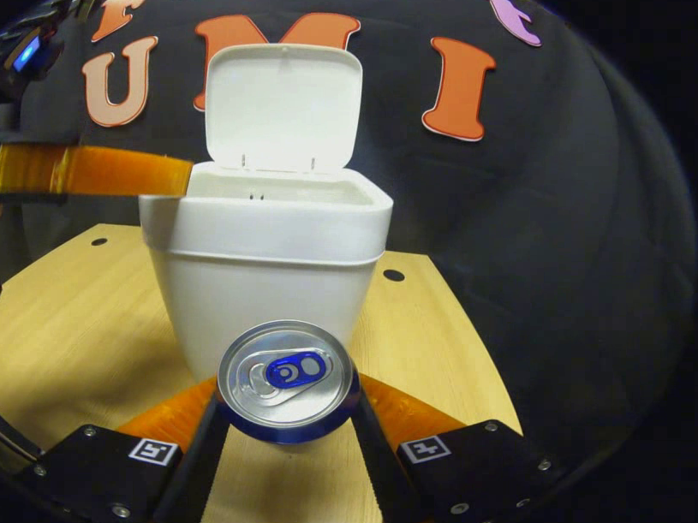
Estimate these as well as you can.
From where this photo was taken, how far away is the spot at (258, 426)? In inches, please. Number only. 3.8
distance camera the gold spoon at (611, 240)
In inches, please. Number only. can't see any gold spoon
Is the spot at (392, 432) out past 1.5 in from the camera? yes
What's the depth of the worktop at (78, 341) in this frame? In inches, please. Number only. 8.0
